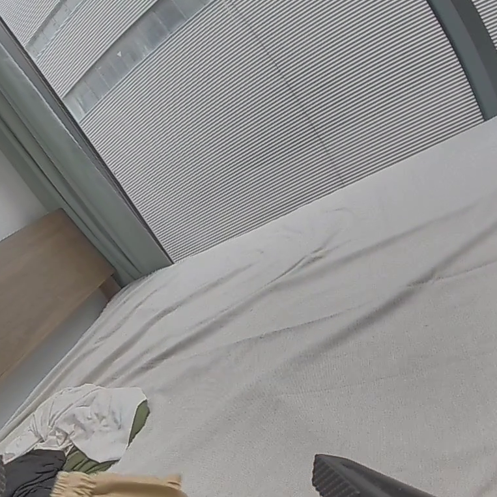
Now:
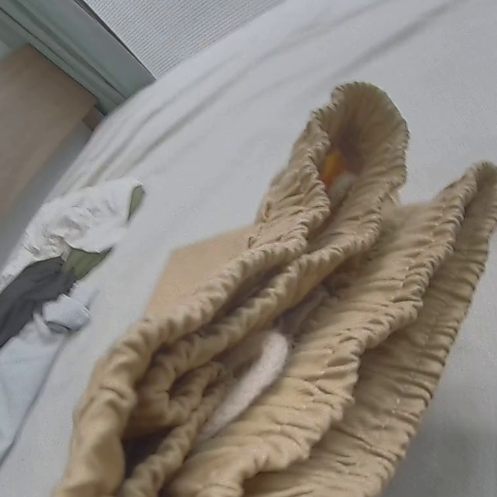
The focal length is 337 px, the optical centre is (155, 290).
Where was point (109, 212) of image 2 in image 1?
[114, 424]
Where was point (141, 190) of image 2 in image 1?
[146, 407]
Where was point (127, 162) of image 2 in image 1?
[136, 364]
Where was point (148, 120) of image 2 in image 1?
[160, 317]
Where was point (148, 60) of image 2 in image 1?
[166, 242]
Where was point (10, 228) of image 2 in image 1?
[15, 387]
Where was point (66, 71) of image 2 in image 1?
[91, 241]
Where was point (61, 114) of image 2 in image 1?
[80, 281]
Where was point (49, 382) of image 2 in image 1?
out of view
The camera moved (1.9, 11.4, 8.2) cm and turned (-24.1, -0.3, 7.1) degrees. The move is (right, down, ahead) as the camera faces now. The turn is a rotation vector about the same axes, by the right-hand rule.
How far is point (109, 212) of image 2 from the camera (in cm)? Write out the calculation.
Match in image 1: (114, 424)
Lens distortion: too large to triangulate
Estimated depth ≈ 52.6 cm
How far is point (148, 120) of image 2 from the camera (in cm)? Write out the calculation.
Match in image 1: (160, 317)
Lens distortion: too large to triangulate
Estimated depth ≈ 78.4 cm
